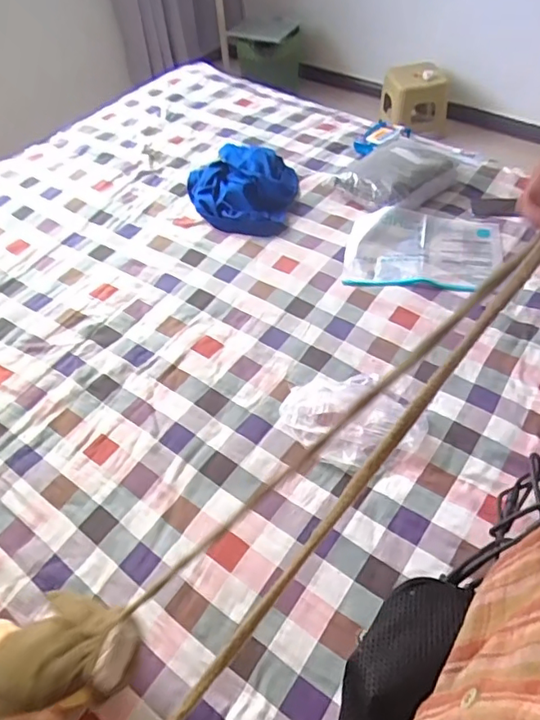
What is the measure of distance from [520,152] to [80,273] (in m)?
1.874

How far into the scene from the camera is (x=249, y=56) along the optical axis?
2.240 meters

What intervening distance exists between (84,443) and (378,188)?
2.787 ft

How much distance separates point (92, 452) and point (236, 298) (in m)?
0.425

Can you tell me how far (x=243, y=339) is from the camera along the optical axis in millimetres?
1086

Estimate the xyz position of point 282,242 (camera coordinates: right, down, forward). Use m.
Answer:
(0.029, -0.268, 1.244)

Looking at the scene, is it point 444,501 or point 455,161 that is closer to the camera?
point 444,501

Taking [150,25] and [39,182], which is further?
[150,25]

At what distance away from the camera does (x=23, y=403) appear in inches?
40.04

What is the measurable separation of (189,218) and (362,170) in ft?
1.390

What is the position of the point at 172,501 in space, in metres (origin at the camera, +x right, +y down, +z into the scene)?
(-0.159, 0.230, 0.889)

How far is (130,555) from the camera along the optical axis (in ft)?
2.734

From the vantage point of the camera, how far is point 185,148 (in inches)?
57.66

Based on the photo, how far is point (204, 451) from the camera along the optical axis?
0.940 m

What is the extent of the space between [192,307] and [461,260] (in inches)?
23.11

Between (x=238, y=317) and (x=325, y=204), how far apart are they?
15.36 inches

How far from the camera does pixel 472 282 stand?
1.138m

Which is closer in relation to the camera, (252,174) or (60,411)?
(60,411)

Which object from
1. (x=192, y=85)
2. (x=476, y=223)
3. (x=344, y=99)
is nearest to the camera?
(x=476, y=223)

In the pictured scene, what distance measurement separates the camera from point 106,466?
0.933 m

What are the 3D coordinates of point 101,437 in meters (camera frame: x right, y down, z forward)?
(-0.299, 0.137, 0.969)

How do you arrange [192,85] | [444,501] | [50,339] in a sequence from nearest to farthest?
[444,501], [50,339], [192,85]

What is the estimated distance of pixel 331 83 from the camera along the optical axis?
2.473 metres
